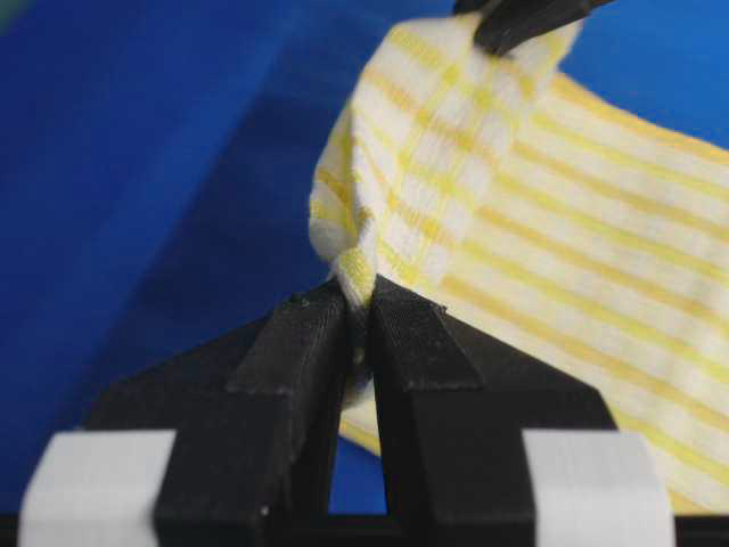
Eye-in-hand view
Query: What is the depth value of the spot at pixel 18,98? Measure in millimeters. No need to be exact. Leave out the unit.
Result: 243
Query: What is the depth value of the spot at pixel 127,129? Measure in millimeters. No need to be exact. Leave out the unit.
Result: 241
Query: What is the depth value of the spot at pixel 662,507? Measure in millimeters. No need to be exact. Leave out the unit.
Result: 64
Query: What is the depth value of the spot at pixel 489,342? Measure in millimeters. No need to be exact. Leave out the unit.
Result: 99
